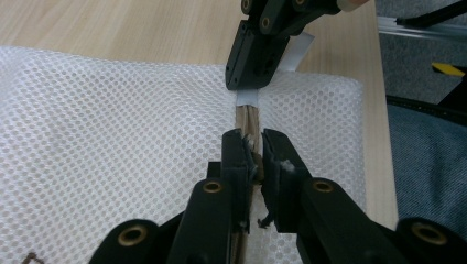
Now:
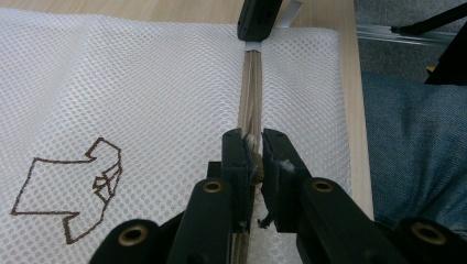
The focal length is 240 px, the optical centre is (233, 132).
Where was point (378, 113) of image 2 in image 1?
[402, 170]
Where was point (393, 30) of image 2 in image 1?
[398, 22]
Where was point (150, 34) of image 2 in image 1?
[107, 79]
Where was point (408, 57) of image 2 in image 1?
[412, 52]
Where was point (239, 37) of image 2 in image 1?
[228, 87]
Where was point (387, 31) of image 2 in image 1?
[391, 23]
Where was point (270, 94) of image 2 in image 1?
hidden
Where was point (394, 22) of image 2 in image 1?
[400, 13]
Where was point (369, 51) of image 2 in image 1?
hidden
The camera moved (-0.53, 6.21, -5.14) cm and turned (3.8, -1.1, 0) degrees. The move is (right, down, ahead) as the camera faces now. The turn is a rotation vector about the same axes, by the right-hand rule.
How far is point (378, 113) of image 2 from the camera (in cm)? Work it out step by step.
Match in image 1: (402, 170)
Lens distortion: small
Corrected for the turn = (402, 170) rotated by (-3.8, 1.1, 0) degrees = (411, 187)
Disparity in y = 187 − 113 = 74 px
Pixels from centre = 187 − 132 = 55 px
Depth = (focal length × move down − pixels from centre × move ahead) ÷ disparity = (240 × 6.21 − 55 × (-5.14)) ÷ 74 = (1490.4 − (-282.7)) ÷ 74 = 1773.1 ÷ 74 = 24.0 cm
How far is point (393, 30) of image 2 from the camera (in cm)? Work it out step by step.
Match in image 1: (398, 22)
Lens distortion: small
Corrected for the turn = (398, 22) rotated by (-3.8, 1.1, 0) degrees = (400, 39)
Disparity in y = 39 − 30 = 9 px, too small to triangulate
Depth by eye ≈ 103.9 cm
